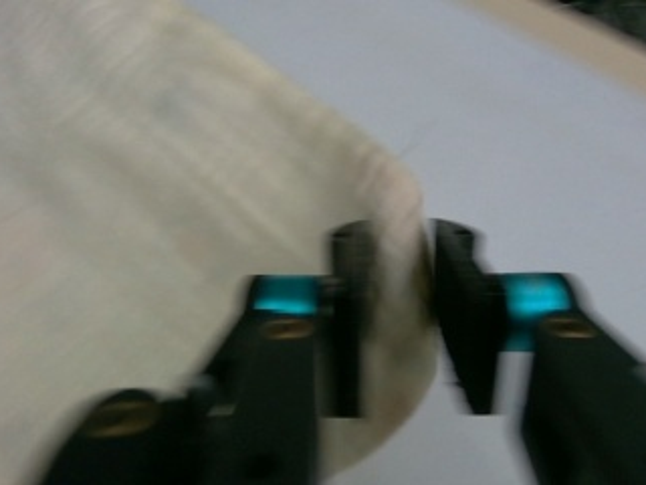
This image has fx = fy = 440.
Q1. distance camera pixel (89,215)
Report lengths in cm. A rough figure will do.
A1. 18cm.

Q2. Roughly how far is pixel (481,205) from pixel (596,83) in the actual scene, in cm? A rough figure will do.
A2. 12cm.

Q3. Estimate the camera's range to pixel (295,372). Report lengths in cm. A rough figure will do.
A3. 6cm.

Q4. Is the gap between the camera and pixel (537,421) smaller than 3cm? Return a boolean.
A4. False

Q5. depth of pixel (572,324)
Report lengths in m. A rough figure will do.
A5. 0.07m.

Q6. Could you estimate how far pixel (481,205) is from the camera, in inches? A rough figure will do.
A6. 8in.

